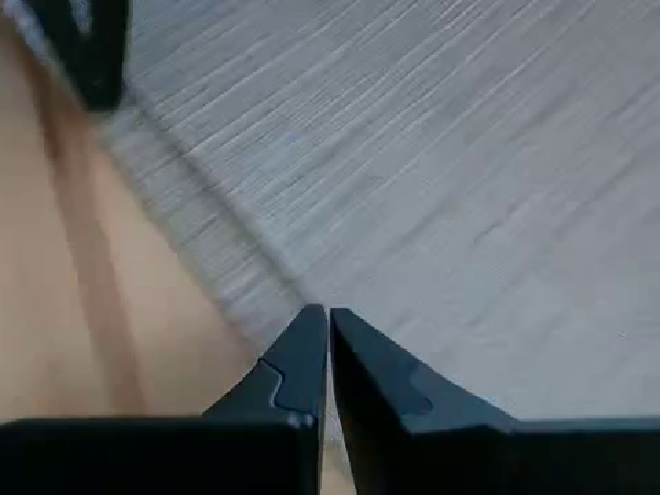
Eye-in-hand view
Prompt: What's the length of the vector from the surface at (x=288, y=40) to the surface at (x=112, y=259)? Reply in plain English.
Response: 8.1 centimetres

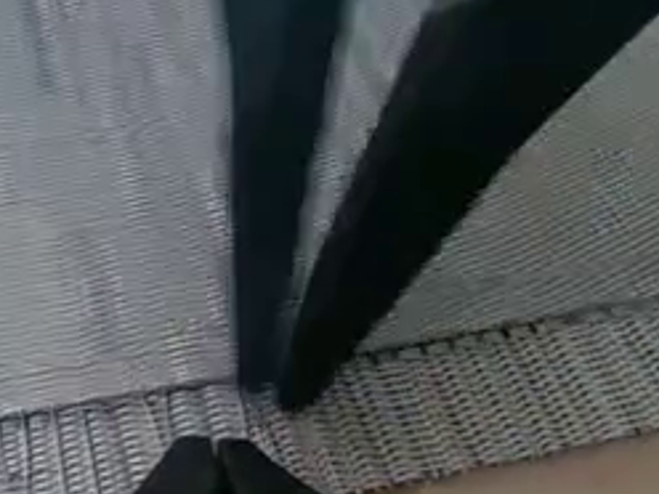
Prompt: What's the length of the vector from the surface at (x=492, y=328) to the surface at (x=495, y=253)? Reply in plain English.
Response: 1.5 centimetres

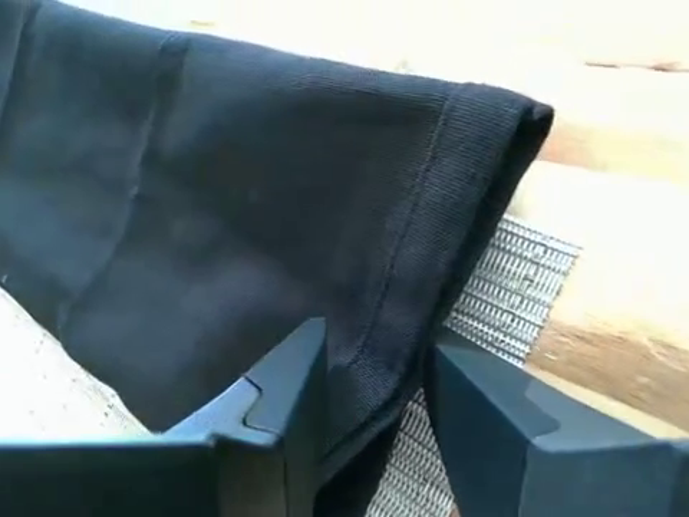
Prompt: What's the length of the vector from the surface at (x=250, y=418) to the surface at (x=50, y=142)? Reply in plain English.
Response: 17.9 centimetres

